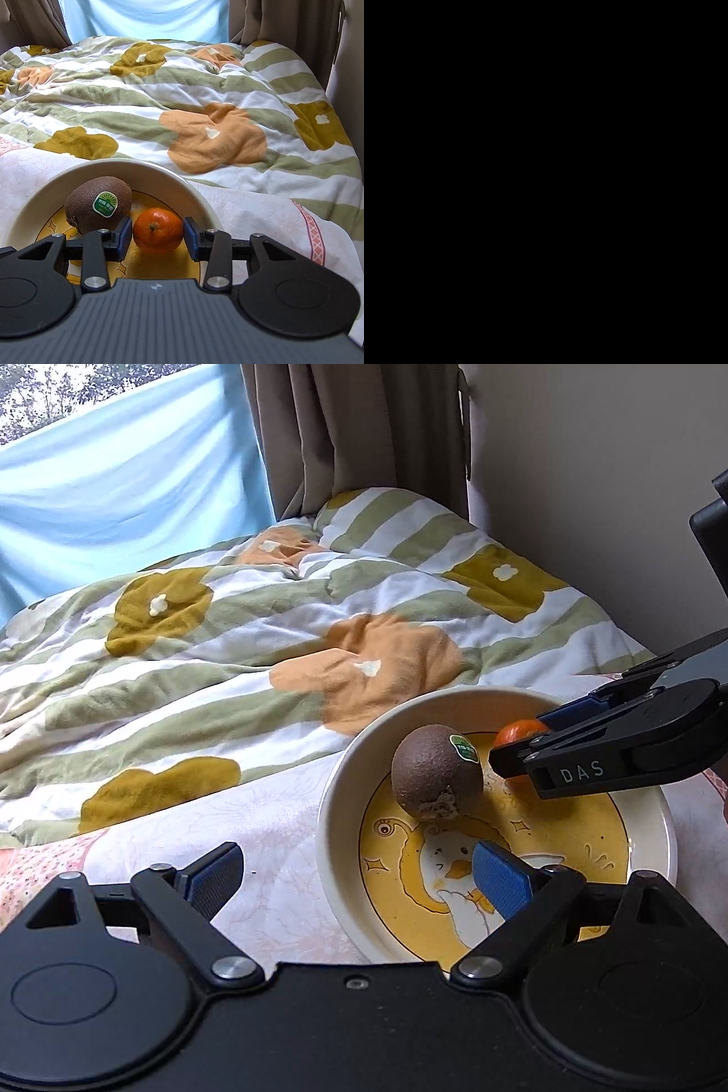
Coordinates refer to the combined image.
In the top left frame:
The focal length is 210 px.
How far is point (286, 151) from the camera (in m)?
0.440
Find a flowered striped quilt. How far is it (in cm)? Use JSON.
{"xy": [152, 106], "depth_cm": 60.9}
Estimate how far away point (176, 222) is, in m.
0.134
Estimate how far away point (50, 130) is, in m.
0.618
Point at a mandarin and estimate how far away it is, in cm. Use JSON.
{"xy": [158, 231], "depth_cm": 12.8}
